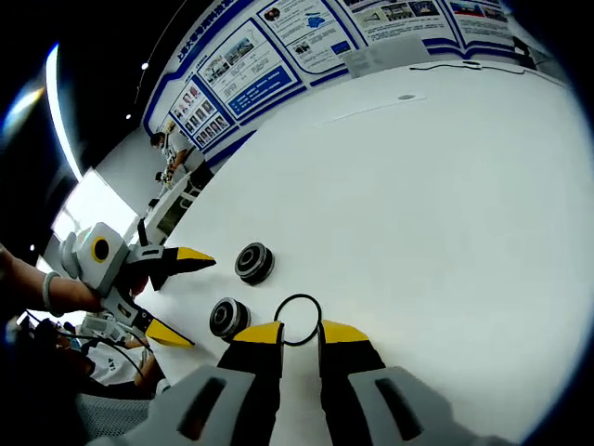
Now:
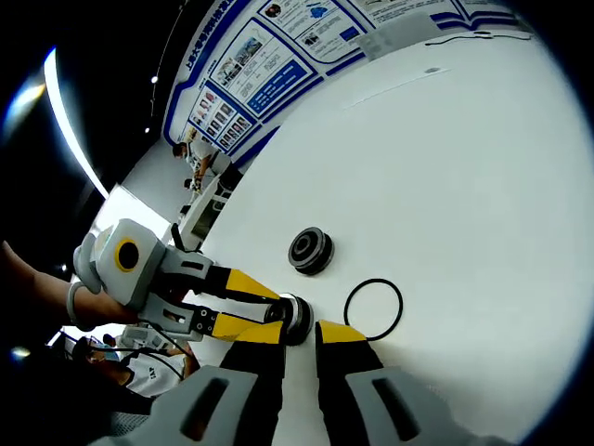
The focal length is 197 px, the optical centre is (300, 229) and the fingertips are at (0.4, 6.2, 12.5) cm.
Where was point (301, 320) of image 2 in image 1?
[239, 323]
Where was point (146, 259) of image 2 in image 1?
[114, 254]
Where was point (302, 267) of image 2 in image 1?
[245, 276]
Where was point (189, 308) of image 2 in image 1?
[136, 307]
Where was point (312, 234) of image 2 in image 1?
[255, 249]
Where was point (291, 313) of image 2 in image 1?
[231, 315]
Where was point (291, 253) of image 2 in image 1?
[237, 263]
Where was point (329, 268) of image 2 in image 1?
[268, 278]
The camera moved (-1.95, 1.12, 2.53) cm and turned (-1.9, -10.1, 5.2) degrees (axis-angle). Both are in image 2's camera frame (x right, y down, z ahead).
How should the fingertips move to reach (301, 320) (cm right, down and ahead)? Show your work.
Match in image 1: (239, 323)
Lens distortion: too large to triangulate
Depth: about 13.7 cm
Right of the camera: about 0.1 cm
Down from the camera: about 6.9 cm
Offset = (right, down, depth) - fingertips = (0.1, 6.9, 13.7) - (0.4, 6.2, 12.5) = (-0.3, 0.7, 1.2) cm
Would closing now pinch that exact spot? maybe
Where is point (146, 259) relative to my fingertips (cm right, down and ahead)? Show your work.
Match in image 1: (114, 254)
Lens distortion: too large to triangulate
Depth: about 13.3 cm
Right of the camera: about -13.6 cm
Down from the camera: about 2.6 cm
Offset = (right, down, depth) - fingertips = (-13.6, 2.6, 13.3) - (0.4, 6.2, 12.5) = (-14.0, -3.6, 0.8) cm
Would closing now pinch that exact spot? no
